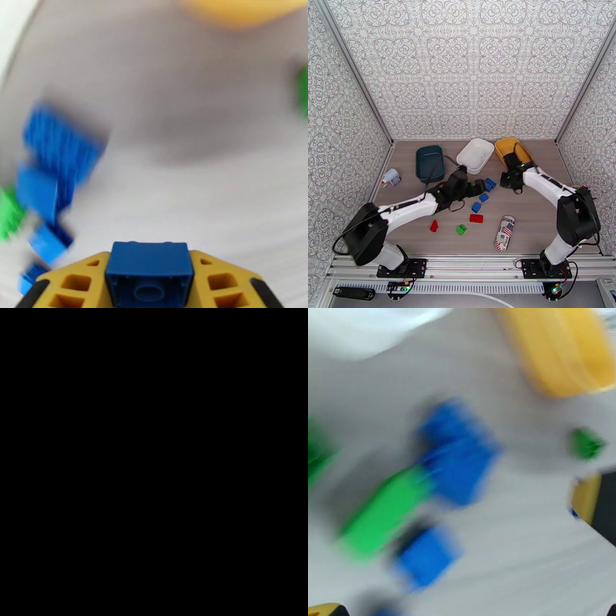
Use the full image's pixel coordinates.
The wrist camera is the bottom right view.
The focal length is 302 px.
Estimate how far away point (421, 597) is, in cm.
21.3
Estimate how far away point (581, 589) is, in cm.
35.0
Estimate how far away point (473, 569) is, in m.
0.248
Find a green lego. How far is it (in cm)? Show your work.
Pixel: (381, 513)
Edges: (371, 496), (402, 524)
Size in the image = sqrt((402 - 371)**2 + (524 - 496)**2) = 42 px
Actual size ~ 2.5 cm
Distance = focal length * actual size / size in the image = 302 * 2.5 / 42 = 18.0 cm
